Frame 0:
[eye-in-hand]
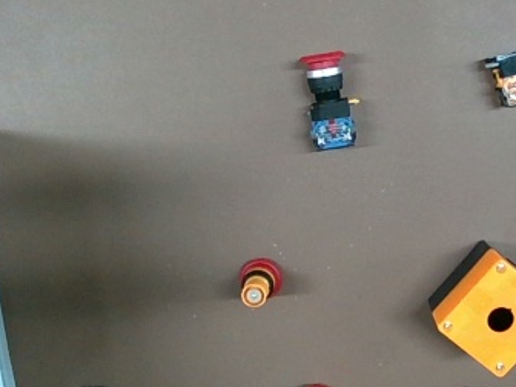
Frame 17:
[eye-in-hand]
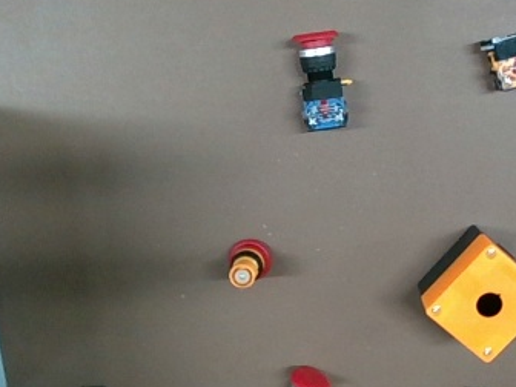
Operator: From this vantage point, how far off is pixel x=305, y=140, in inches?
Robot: roughly 20.1 in
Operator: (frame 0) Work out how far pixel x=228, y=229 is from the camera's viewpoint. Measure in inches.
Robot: roughly 21.2 in
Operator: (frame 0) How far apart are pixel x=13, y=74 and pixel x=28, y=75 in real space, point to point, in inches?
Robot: roughly 0.5 in
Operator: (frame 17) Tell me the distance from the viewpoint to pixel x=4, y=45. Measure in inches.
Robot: roughly 20.8 in
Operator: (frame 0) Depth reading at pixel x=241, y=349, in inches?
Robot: roughly 22.0 in
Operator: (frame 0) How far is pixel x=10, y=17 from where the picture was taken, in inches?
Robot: roughly 20.9 in
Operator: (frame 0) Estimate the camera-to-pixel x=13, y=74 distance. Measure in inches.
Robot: roughly 21.2 in
